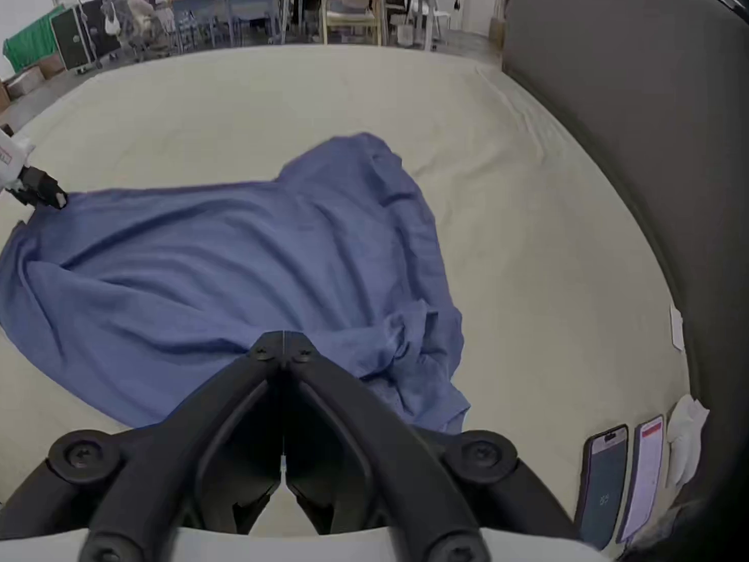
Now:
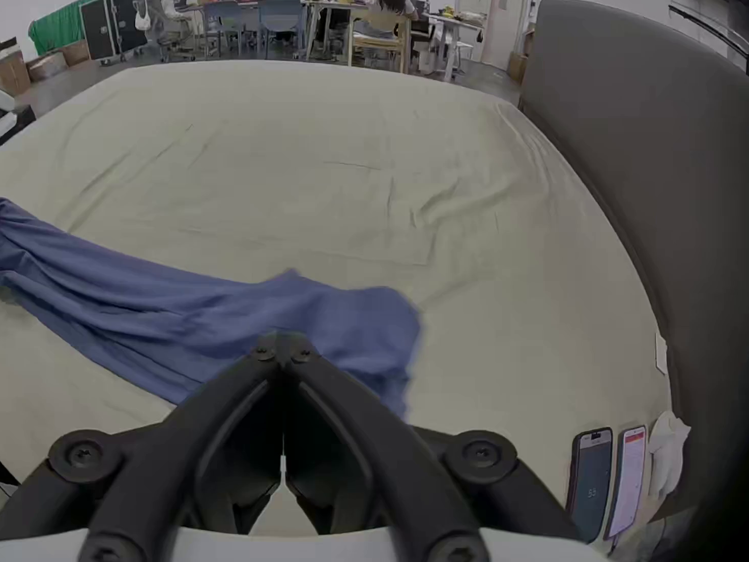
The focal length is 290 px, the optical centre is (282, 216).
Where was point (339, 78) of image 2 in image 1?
[315, 58]
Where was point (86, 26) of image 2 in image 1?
[58, 37]
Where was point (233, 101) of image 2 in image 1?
[198, 93]
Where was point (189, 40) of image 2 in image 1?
[162, 38]
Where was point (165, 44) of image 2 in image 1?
[138, 45]
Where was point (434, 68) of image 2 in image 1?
[413, 40]
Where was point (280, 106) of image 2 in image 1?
[246, 92]
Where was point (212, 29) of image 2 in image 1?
[184, 24]
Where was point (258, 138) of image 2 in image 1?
[221, 129]
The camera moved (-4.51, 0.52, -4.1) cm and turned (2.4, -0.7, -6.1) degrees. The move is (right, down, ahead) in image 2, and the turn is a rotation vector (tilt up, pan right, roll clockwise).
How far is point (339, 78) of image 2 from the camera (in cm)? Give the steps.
Same point in image 1: (315, 58)
Lens distortion: too large to triangulate
Depth by eye ≈ 96.6 cm
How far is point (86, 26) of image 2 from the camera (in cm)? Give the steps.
Same point in image 1: (58, 37)
Lens distortion: too large to triangulate
Depth by eye ≈ 370.3 cm
